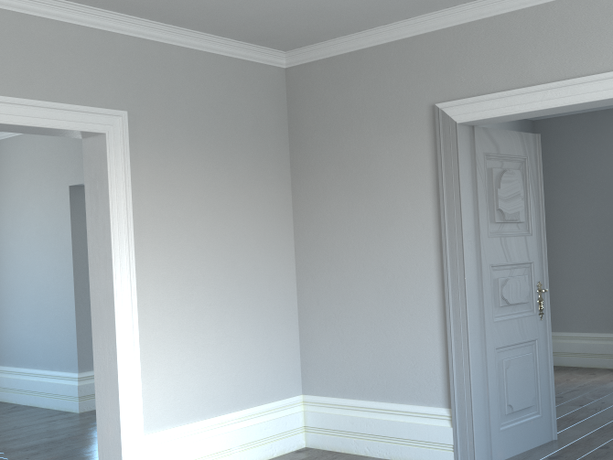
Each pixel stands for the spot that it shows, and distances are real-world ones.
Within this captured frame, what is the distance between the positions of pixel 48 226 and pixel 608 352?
570 centimetres

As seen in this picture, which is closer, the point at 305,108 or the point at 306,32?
the point at 306,32

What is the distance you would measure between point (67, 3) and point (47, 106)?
1.87ft

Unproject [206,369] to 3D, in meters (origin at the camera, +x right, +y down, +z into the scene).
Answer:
(-0.62, 0.87, 5.00)

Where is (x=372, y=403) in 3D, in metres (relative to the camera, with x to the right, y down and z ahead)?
(0.43, 1.13, 5.26)

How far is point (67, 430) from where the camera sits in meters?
6.61

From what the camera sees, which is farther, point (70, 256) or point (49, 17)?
point (70, 256)

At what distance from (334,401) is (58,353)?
3.32 meters

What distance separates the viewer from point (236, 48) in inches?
209

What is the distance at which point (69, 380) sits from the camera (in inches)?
294

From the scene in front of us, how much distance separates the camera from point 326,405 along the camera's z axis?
5.50 meters

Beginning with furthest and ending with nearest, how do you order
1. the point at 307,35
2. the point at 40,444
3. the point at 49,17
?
1. the point at 40,444
2. the point at 307,35
3. the point at 49,17

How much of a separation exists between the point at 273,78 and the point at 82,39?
5.03 feet

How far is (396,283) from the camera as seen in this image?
5.15 metres

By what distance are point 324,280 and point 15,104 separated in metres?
2.35

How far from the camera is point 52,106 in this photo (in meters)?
4.25

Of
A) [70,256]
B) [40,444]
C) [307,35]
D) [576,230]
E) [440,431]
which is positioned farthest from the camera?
[576,230]

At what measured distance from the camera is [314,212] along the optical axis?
5.58m

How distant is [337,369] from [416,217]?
1.20m

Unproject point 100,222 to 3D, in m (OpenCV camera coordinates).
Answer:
(-1.16, -0.04, 4.57)

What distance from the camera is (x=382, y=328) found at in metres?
5.22

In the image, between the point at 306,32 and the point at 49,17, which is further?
the point at 306,32

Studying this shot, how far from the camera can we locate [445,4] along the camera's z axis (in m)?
4.71
